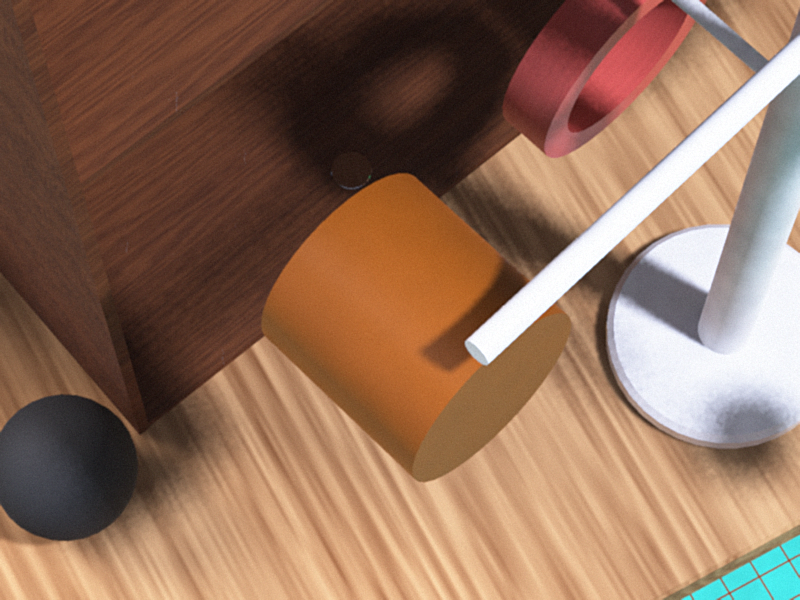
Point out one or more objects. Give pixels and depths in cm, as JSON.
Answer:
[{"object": "mug", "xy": [409, 325], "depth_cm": 89.5}]

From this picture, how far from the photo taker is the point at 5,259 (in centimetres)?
119.9

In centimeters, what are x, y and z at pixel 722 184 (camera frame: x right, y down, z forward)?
(15.8, -5.6, 126.2)

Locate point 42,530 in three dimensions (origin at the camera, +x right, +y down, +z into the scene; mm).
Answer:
(-160, 103, 1157)

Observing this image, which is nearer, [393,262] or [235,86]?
[393,262]

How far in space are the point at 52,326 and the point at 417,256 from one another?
0.357 m

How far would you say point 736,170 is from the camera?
1.265 m

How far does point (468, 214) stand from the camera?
49.44 inches

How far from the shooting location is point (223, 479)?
3.962 feet

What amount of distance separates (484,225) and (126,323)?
179mm

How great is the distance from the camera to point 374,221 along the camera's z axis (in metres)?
0.910

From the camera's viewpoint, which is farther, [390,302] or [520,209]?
[520,209]

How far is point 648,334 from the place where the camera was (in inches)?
48.00

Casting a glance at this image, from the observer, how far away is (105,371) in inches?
46.05

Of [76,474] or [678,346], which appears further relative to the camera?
[678,346]

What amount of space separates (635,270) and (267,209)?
0.180m

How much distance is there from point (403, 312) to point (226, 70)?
0.429 feet

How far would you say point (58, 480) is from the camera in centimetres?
114.1
